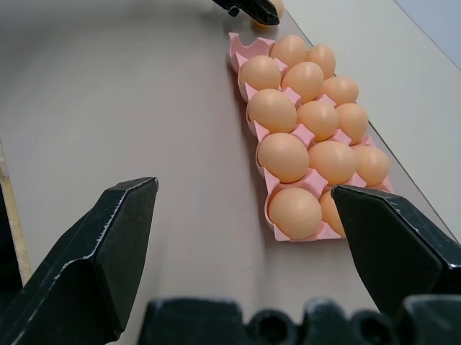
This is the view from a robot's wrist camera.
**Edge to edge, how wide is the tan egg at (333, 159)? Use centimeters. Leave out the unit.**
4.0

**What distance separates the tan egg at (333, 159) from the camera? Use centimeters. Leave out the unit.**
24.1

